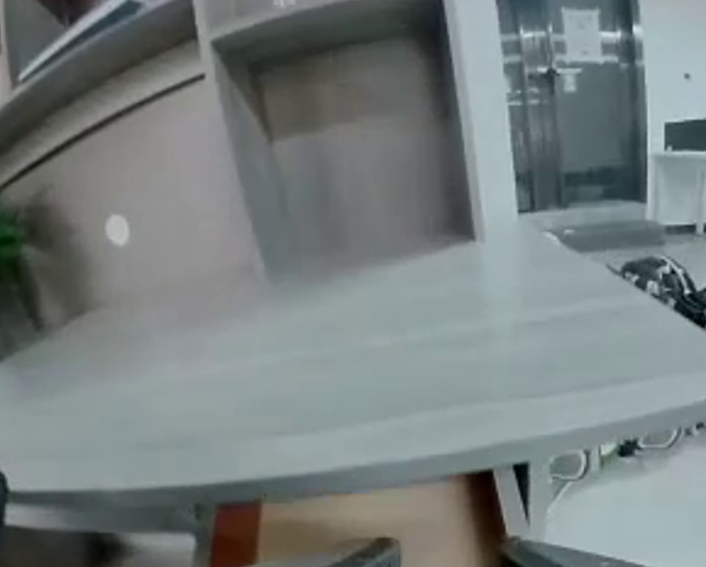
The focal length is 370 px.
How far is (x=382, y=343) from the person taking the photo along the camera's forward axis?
200mm

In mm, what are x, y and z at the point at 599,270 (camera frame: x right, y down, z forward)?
(176, -16, 231)

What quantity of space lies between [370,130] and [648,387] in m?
0.475

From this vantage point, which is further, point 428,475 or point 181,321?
point 181,321

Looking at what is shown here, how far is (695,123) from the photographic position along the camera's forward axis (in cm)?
186.3

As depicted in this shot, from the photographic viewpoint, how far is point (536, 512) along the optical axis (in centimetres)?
15.9

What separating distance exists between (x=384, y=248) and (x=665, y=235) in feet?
10.955

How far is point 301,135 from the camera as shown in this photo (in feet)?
1.705

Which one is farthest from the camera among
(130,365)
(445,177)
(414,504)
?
(445,177)

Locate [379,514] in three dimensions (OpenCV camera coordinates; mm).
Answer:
(12, 156, 223)

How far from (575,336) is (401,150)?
406 millimetres

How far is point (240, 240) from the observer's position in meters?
0.578

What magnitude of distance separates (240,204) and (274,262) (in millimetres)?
84

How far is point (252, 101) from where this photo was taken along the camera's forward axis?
480 millimetres

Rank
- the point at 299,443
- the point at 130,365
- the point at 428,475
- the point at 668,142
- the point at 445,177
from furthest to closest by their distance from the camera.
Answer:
1. the point at 668,142
2. the point at 445,177
3. the point at 130,365
4. the point at 299,443
5. the point at 428,475

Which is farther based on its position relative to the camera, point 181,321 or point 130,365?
point 181,321

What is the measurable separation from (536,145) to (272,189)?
114.49 inches

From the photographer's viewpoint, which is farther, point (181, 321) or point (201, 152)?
point (201, 152)

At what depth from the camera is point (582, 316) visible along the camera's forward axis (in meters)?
0.171

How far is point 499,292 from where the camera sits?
231mm

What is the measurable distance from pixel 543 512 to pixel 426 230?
399mm

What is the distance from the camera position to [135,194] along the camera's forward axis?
0.587m

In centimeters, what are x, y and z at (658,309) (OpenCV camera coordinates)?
(16.2, 0.8, 15.5)
